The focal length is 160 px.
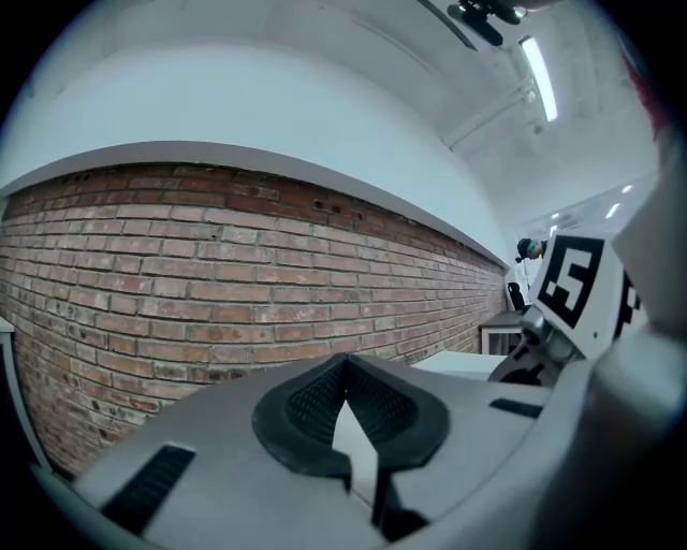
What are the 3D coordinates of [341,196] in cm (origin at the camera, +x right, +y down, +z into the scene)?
(-0.9, -35.3, 68.4)

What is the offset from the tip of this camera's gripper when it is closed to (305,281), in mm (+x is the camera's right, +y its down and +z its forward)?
(-136, -29, 420)

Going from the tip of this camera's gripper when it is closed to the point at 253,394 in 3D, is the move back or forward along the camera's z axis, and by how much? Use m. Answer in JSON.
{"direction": "back", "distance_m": 0.058}

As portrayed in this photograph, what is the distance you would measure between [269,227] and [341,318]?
403mm

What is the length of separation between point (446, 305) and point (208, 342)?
1172 millimetres

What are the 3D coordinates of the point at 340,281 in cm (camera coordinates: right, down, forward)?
(-1.1, 2.7, 59.5)

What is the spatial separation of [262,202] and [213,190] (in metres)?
0.183

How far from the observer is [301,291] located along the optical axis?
51.5 centimetres

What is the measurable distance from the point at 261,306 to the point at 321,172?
0.492 meters

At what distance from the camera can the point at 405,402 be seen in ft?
0.174

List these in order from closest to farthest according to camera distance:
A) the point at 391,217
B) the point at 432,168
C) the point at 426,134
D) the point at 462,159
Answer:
the point at 391,217 → the point at 432,168 → the point at 426,134 → the point at 462,159

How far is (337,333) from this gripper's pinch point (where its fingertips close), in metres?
0.463

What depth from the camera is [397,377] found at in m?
0.069

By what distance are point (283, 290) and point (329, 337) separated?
218 millimetres

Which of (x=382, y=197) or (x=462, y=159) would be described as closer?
(x=382, y=197)

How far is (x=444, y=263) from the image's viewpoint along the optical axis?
100.6 centimetres

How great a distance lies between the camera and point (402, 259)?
0.788m

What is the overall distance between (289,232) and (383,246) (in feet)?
1.407

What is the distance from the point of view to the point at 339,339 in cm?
54.5

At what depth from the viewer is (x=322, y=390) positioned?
7.3 centimetres

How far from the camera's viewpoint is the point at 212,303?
0.383 meters

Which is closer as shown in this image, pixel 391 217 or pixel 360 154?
pixel 360 154

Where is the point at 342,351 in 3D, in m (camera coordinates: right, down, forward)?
(-0.003, 0.272, 0.538)

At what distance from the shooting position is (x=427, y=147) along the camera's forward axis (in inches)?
43.33

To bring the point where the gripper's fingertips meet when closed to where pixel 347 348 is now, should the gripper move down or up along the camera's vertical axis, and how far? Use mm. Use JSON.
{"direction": "down", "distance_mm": 212}

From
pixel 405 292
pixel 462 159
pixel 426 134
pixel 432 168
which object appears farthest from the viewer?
pixel 462 159

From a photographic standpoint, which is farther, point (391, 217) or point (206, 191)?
point (391, 217)
